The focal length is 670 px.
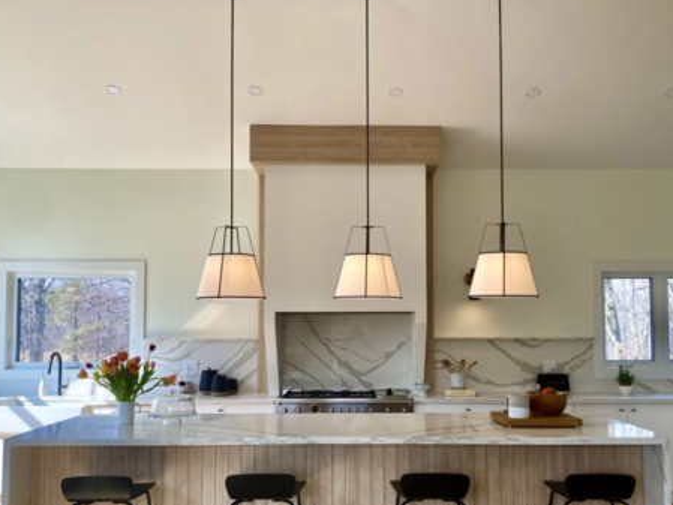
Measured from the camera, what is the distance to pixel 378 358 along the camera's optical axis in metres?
5.61

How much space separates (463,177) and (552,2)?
6.31 feet

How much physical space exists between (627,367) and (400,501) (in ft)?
9.76

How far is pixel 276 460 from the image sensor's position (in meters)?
3.57

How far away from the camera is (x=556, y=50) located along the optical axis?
4.46 m

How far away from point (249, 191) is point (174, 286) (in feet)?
3.44

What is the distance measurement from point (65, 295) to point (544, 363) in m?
4.21

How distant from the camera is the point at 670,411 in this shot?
5.03 metres

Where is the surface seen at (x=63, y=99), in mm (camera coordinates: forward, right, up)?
(5100, -2012, 1124)

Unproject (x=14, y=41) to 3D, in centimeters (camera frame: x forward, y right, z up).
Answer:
(457, -211, 138)

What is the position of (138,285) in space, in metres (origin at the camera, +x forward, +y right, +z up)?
(5.78, -1.69, -0.29)

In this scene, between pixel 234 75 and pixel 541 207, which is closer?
pixel 234 75

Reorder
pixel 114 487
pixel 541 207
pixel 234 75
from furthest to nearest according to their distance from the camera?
pixel 541 207 → pixel 234 75 → pixel 114 487

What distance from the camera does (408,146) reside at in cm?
523

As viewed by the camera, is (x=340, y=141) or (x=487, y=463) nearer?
(x=487, y=463)

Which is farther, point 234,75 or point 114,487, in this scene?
point 234,75

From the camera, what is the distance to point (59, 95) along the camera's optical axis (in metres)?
5.05

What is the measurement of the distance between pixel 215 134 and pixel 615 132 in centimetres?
319

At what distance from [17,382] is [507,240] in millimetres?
4349

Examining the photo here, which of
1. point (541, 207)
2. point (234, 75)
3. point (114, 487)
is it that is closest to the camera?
point (114, 487)

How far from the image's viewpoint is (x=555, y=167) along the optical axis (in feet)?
18.8

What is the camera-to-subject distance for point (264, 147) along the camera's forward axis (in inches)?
207

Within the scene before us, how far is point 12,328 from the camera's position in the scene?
5.84 meters
